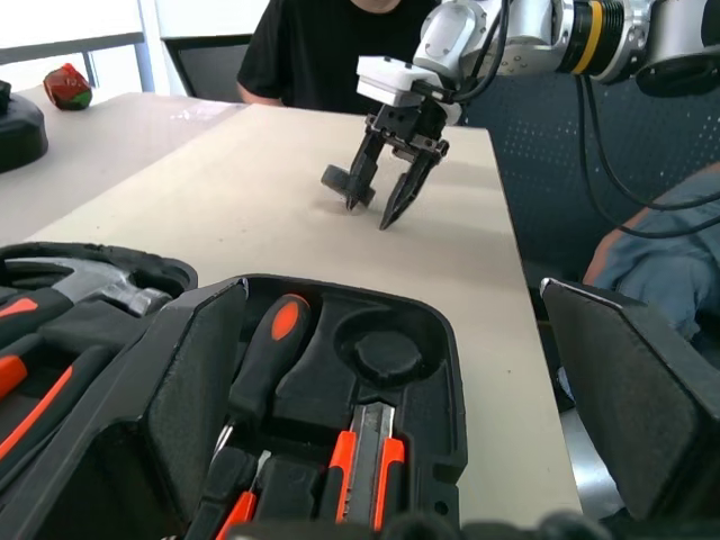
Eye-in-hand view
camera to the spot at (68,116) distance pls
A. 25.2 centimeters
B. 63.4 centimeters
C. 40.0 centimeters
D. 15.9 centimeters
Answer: B
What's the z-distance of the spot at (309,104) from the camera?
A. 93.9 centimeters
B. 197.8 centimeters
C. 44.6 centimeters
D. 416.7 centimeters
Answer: A
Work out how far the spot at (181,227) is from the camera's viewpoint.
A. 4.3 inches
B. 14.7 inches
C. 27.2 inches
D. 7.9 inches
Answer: B
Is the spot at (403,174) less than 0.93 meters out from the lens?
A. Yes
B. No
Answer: A
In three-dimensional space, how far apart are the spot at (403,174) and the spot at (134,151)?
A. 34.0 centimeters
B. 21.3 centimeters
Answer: A
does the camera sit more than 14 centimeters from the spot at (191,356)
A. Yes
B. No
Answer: B
